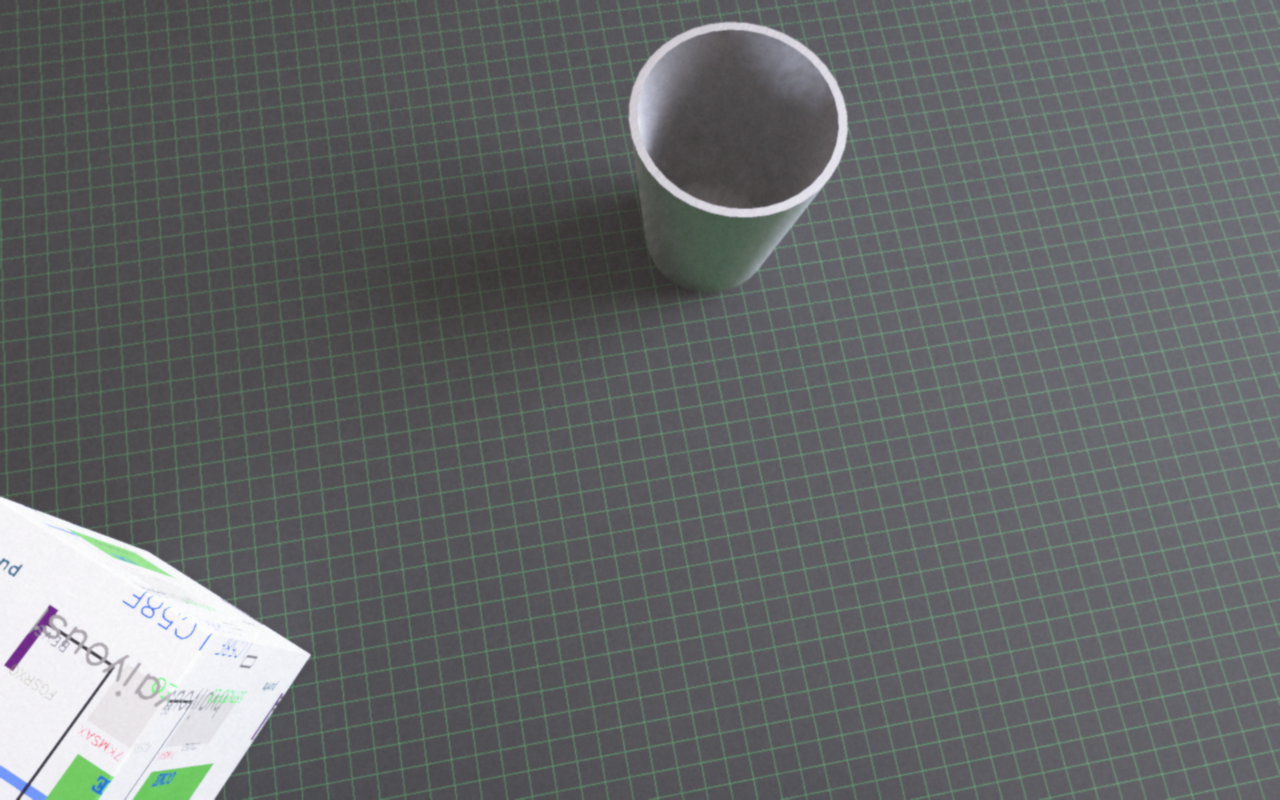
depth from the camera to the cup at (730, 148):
0.449 m
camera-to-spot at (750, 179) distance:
0.459 m
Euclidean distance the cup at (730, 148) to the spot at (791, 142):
0.036 m
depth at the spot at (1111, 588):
0.435 m
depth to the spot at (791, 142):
0.420 m
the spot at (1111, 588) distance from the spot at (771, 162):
0.222 m
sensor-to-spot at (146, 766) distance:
0.309 m
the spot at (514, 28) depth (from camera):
0.493 m
